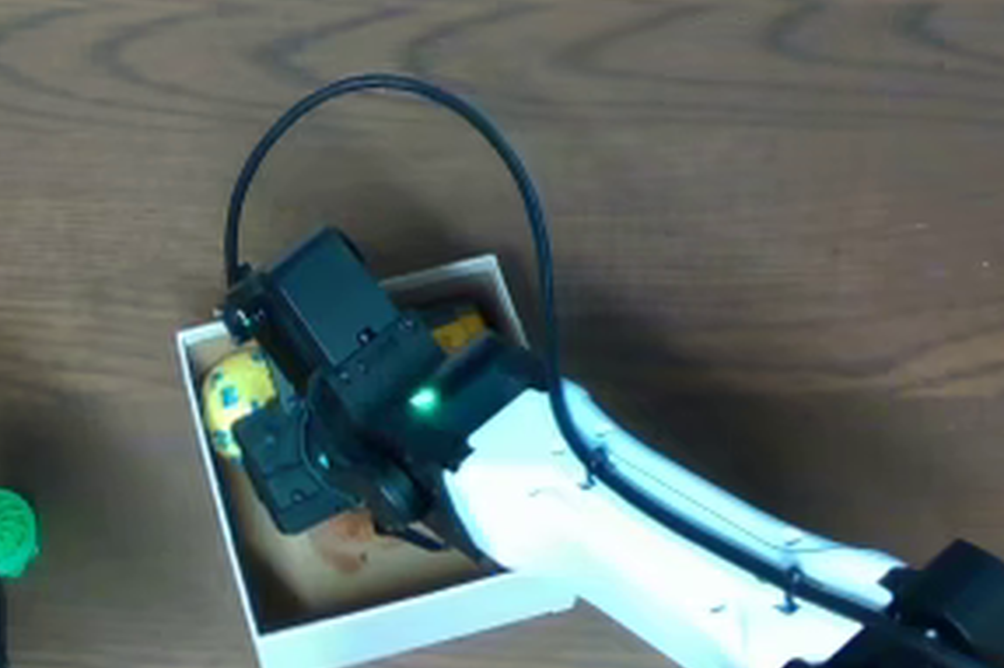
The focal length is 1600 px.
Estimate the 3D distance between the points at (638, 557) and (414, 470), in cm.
11.8
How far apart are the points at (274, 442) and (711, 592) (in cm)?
32.0
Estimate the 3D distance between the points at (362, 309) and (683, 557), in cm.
20.5
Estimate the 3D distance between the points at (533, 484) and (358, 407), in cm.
11.7
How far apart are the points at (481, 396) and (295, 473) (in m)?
0.190
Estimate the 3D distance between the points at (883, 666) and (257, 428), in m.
0.371
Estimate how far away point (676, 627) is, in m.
0.542
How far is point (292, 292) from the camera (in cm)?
66.9
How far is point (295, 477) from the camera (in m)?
0.800
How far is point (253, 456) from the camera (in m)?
0.793
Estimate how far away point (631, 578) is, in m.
0.548
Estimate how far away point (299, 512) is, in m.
0.801
